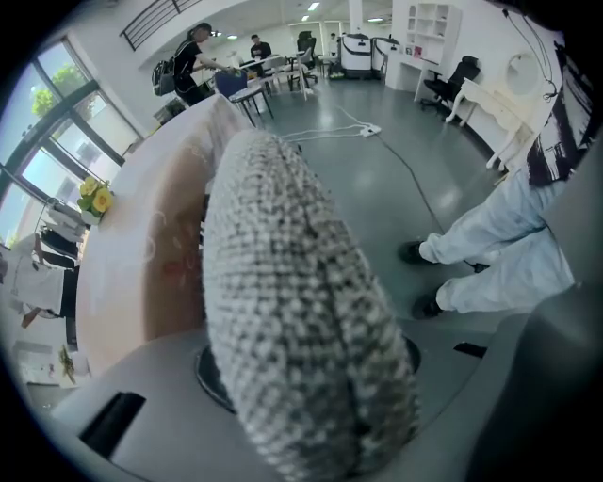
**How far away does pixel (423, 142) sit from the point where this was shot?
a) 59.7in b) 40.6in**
b) 40.6in

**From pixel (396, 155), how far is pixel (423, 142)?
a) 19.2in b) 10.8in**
a) 19.2in

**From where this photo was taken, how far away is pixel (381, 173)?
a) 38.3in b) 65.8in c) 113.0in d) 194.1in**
a) 38.3in

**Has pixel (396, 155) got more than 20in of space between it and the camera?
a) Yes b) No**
a) Yes

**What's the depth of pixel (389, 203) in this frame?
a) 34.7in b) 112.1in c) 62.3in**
a) 34.7in

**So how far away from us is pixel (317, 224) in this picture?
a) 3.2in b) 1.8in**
a) 3.2in

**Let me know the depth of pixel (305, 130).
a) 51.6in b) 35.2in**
a) 51.6in

